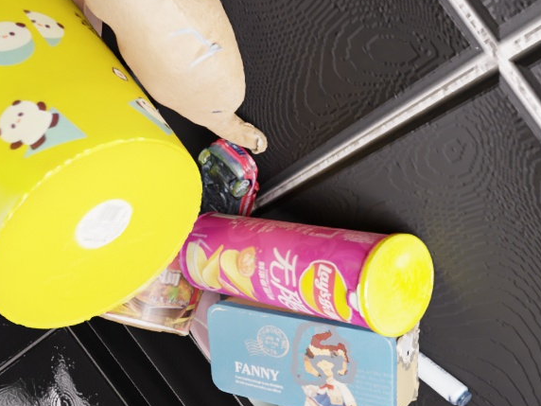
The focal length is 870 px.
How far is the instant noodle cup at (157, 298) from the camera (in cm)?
97.8
